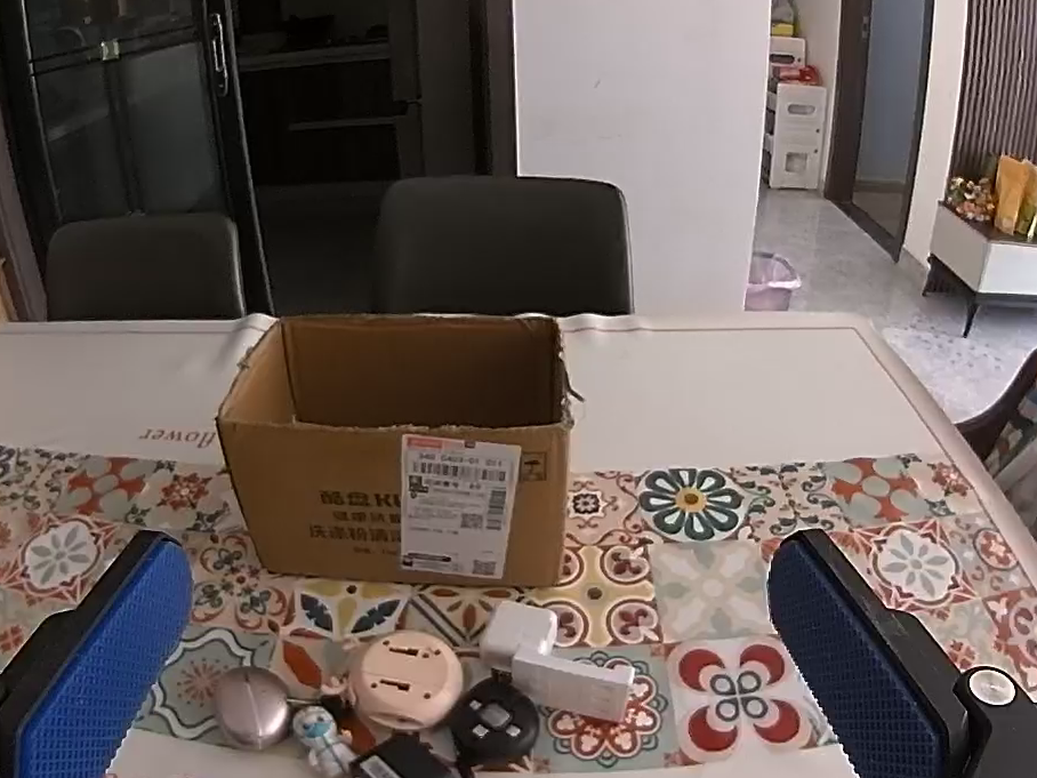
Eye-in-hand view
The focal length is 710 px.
- Estimate how far from the lens the pink round gadget located at column 408, row 681 is. Report lengths in cm.
- Approximately 39.9 cm.
- The open cardboard box located at column 396, row 452 — how wide is it in reality? Report lengths in cm.
- Approximately 23.1 cm.
- depth of the open cardboard box located at column 396, row 452
Report lengths in cm.
- Approximately 44.3 cm.
